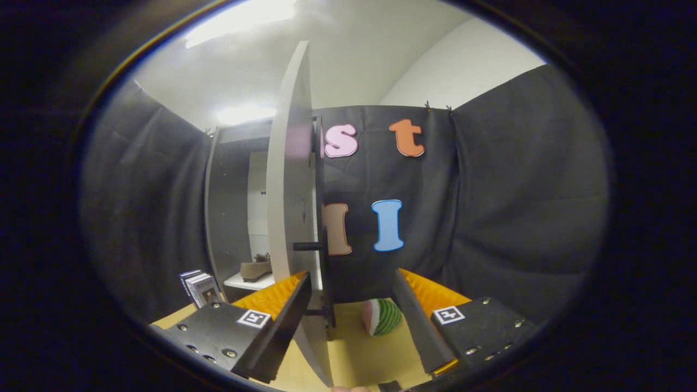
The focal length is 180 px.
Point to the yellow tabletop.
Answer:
(354, 354)

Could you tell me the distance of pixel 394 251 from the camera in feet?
3.196

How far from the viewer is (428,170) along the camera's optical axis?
94.8 cm

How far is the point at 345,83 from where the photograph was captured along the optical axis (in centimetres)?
188.4

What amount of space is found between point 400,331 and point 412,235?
602mm

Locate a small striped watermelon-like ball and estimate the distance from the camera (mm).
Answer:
(383, 316), 582 mm

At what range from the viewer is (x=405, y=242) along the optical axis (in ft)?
3.177

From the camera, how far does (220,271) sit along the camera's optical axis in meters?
0.422

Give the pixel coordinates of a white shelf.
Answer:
(248, 281)

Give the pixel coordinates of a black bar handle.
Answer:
[325, 256]

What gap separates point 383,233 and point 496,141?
841mm

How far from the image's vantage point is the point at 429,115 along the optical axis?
955 millimetres

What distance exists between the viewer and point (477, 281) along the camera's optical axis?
2.167ft

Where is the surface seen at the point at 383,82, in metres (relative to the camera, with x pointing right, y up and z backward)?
(0.411, 1.859, -1.848)

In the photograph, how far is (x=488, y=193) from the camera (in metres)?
0.687

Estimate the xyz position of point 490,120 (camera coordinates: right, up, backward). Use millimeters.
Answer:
(701, 483, -608)

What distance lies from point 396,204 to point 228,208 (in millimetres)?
822

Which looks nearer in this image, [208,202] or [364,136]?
[208,202]

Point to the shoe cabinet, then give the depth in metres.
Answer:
(228, 218), 0.554 metres

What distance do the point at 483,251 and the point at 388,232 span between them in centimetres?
54.3

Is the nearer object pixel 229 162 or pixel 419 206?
pixel 229 162

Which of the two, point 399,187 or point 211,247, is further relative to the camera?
point 399,187
